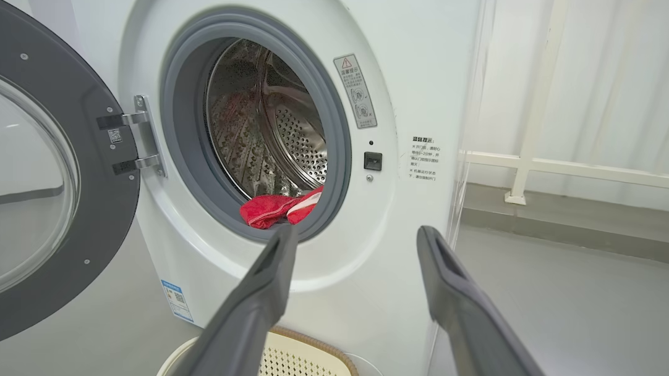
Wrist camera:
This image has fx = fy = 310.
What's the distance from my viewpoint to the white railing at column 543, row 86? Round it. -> approximately 87 centimetres
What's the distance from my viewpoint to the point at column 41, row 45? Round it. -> approximately 37 centimetres
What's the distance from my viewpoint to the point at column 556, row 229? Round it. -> approximately 94 centimetres
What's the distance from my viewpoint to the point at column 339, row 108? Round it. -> approximately 35 centimetres
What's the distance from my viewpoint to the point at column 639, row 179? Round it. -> approximately 87 centimetres
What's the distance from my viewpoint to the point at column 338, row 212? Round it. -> approximately 42 centimetres
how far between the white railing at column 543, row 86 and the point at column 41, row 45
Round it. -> approximately 112 centimetres
